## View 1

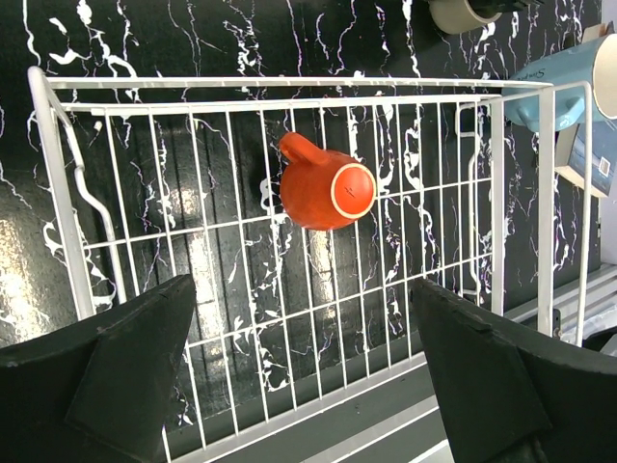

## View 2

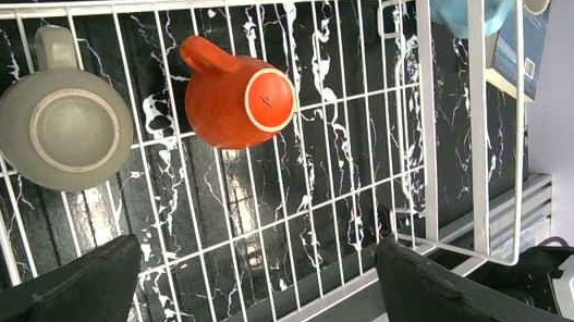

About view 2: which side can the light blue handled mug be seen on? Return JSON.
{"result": "right"}
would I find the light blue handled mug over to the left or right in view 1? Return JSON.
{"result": "right"}
